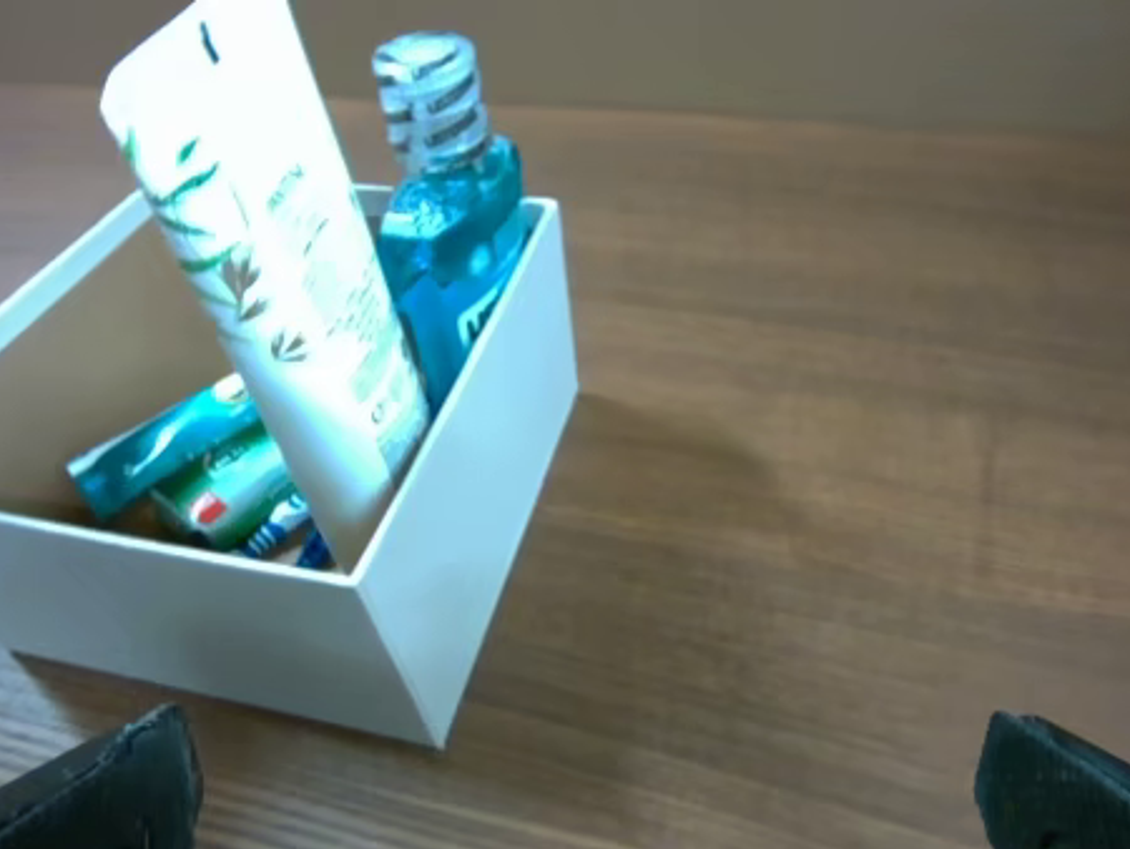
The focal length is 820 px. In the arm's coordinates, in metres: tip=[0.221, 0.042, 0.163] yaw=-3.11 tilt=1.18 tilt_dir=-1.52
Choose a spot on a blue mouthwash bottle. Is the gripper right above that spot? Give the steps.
Blue mouthwash bottle: at (453, 234)
Going straight down, the gripper lands: below the image
Gap right in the image ≈ -0.053 m
Gap up in the image ≈ 0.188 m
Image right, in the arm's axes = (cos(yaw), sin(yaw)) = (cos(-3.11), sin(-3.11)) = (-1.000, -0.032)
Image up, in the arm's axes = (-sin(yaw), cos(yaw)) = (0.032, -1.000)
Move = gap right × image right + gap up × image up = -0.053 × (-1.000, -0.032) + 0.188 × (0.032, -1.000) = (0.059, -0.186) m
Goal = tip + move = (0.221, 0.042) + (0.059, -0.186) = (0.280, -0.144) m
Length of the move = √(0.059² + (-0.186)²) = 0.195 m
Lined up (within 0.02 m)? 0.195 ≥ 0.02, so no
